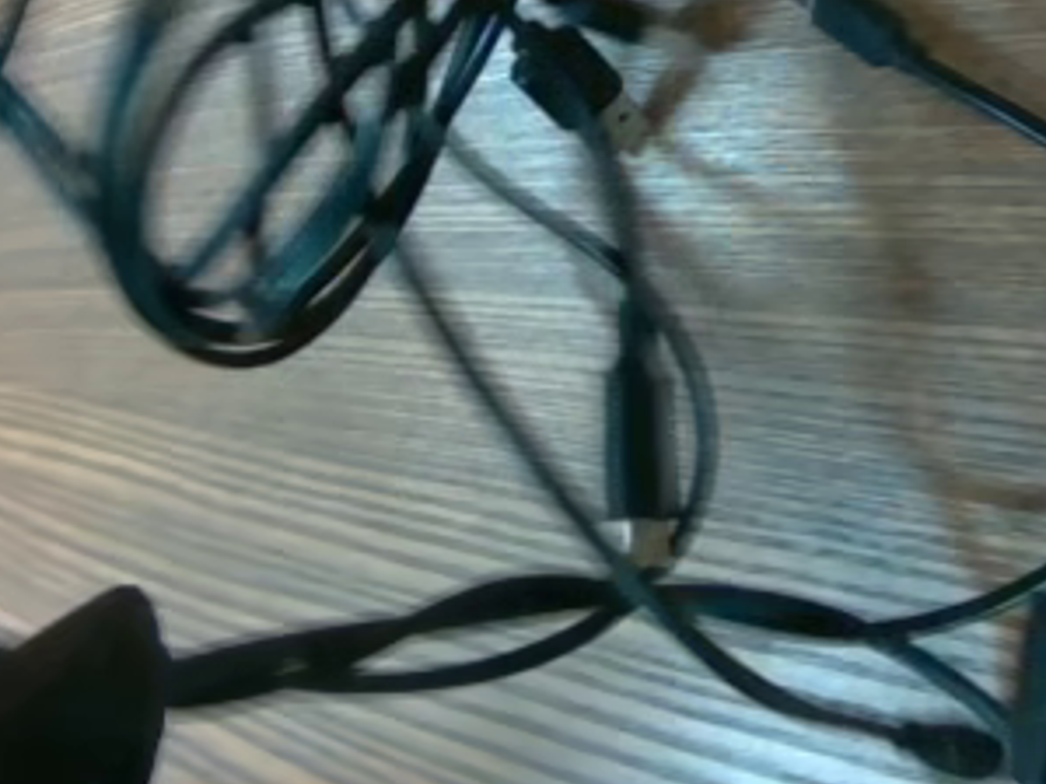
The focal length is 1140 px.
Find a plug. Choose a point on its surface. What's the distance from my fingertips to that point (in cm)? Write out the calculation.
Where the fingertips would meet: pixel (605, 648), depth ≈ 9.5 cm
Plug: pixel (561, 71), depth ≈ 23.0 cm
Ahead = object depth - fingertip depth = 23.0 - 9.5 = 13.5 cm
Right of the fingertips ≈ -0.9 cm
Down from the fingertips ≈ -6.7 cm
Total distance = sqrt(ahead^2 + right^2 + down^2) = sqrt(13.5^2 + (-0.9)^2 + (-6.7)^2) = 15.1 cm
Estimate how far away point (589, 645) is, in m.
0.249
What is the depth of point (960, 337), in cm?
19.2
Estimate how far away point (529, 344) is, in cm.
24.9
